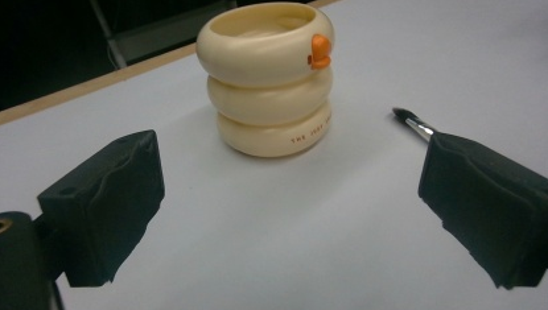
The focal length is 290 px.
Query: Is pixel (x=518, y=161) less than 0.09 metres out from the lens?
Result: Nope
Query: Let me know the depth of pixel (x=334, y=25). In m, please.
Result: ~0.474 metres
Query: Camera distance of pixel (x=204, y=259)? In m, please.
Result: ~0.177 metres
